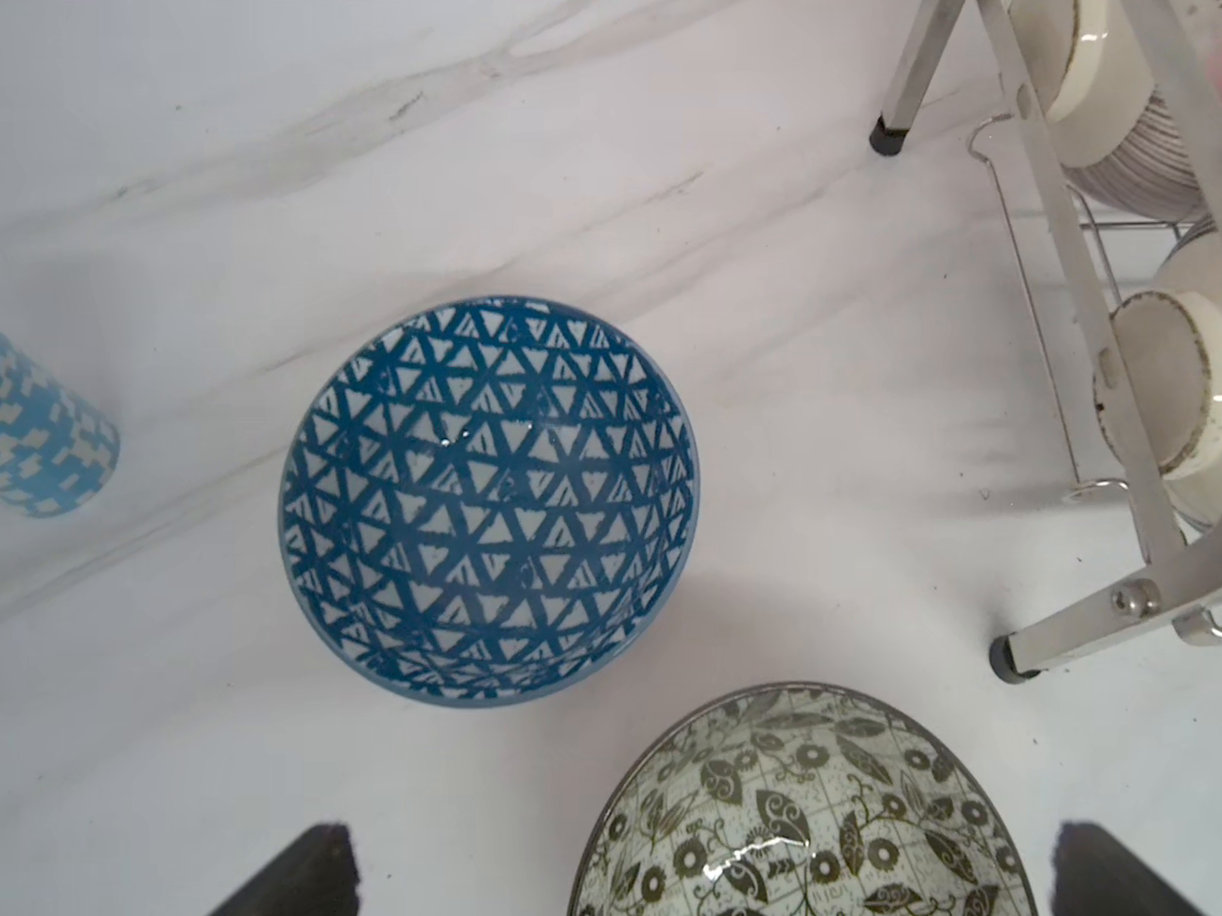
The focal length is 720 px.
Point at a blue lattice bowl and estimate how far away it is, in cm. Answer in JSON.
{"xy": [489, 502], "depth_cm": 25.4}
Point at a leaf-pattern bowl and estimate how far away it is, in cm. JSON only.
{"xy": [805, 915], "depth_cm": 21.8}
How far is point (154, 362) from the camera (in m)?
0.270
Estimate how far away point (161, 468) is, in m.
0.256
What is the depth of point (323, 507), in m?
0.211
